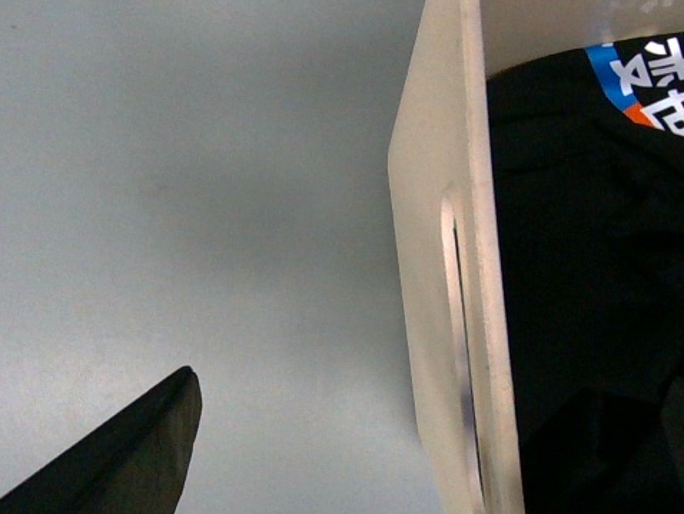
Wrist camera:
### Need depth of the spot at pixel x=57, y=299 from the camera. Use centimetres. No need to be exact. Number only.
31

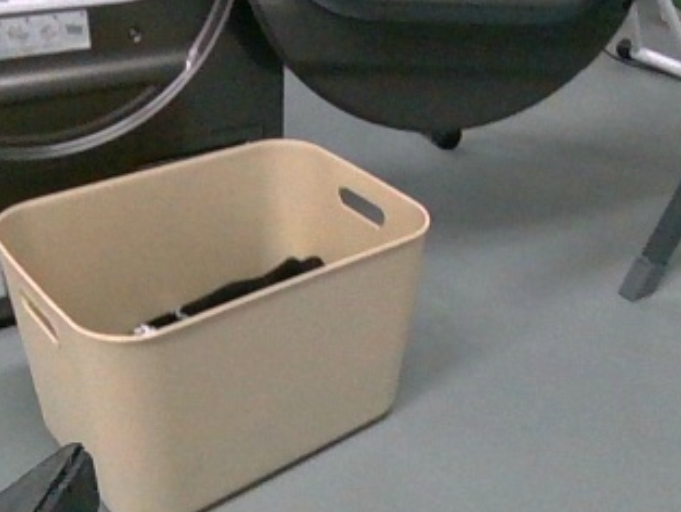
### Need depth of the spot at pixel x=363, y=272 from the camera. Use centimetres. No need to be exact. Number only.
82

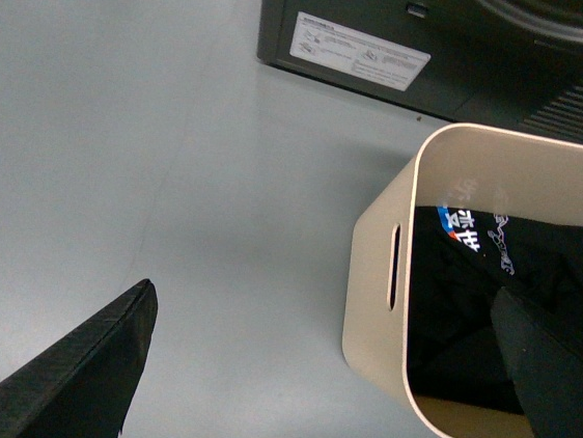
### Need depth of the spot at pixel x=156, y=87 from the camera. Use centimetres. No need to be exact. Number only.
58

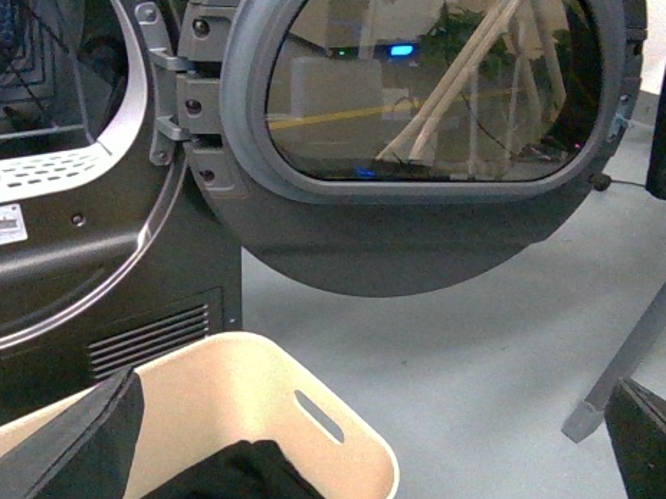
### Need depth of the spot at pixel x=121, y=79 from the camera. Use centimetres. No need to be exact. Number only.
60

